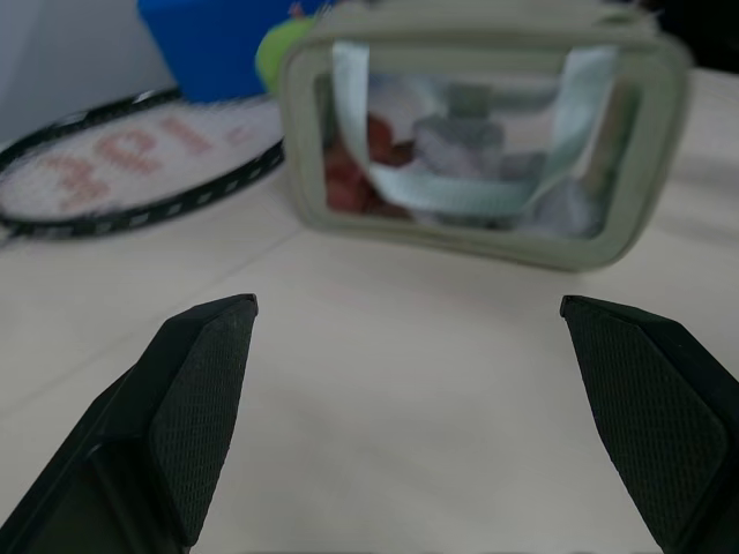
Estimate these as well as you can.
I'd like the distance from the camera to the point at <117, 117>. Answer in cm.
51.7
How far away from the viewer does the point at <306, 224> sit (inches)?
15.0
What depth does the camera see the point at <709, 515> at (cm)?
6.1
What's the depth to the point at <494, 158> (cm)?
30.1
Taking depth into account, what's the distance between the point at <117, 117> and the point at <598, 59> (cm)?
50.0
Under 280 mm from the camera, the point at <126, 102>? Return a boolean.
False
